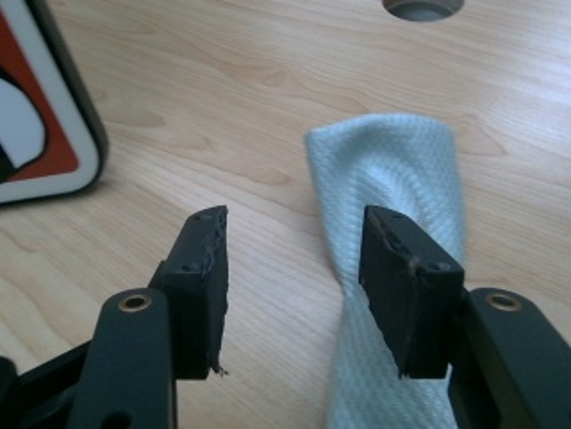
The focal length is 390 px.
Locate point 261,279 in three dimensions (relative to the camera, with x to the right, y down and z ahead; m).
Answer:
(-0.010, 0.027, 0.162)

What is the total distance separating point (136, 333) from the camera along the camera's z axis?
0.060 meters

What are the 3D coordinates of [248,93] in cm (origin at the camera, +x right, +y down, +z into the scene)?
(-2.1, -6.9, 22.0)

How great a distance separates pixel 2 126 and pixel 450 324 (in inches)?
7.46

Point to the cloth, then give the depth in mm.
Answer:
(395, 168), 157 mm

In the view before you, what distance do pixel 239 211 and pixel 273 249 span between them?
26 mm

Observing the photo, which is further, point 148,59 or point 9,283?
point 148,59

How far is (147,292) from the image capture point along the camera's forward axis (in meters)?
0.069

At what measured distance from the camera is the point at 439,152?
0.156 metres

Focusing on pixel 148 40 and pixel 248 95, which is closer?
pixel 248 95

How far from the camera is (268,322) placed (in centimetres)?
15.2

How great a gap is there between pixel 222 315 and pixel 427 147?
0.108 m

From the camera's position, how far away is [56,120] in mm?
165

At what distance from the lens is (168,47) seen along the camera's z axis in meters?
0.252

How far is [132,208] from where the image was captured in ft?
0.613

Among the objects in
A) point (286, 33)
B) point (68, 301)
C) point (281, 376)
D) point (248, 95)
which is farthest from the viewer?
point (286, 33)

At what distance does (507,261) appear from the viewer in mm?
156

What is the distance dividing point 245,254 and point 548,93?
6.68 inches
